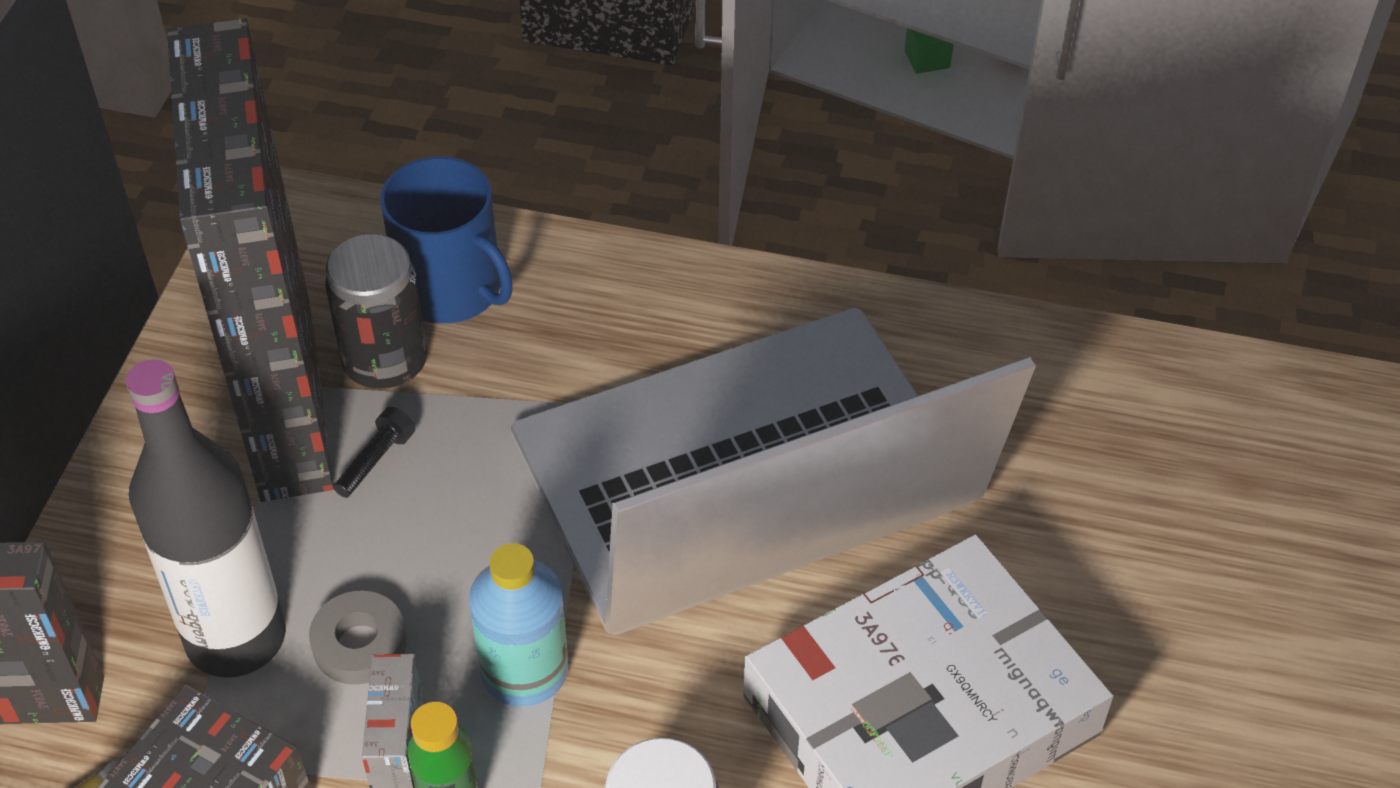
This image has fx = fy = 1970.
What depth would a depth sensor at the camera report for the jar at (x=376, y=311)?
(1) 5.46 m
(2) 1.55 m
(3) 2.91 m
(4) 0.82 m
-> (2) 1.55 m
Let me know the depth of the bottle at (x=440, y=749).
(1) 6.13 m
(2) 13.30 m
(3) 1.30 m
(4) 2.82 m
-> (3) 1.30 m
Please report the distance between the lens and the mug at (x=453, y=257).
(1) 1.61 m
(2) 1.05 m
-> (1) 1.61 m
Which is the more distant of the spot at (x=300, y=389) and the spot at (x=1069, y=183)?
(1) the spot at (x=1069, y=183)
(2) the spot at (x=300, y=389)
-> (1) the spot at (x=1069, y=183)
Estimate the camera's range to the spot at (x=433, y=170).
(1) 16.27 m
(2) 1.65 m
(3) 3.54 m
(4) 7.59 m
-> (2) 1.65 m
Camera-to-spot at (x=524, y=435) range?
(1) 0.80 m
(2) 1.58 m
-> (2) 1.58 m
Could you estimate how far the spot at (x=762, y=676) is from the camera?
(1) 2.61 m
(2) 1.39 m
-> (2) 1.39 m
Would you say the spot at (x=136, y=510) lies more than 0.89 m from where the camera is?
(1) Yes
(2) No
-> (1) Yes
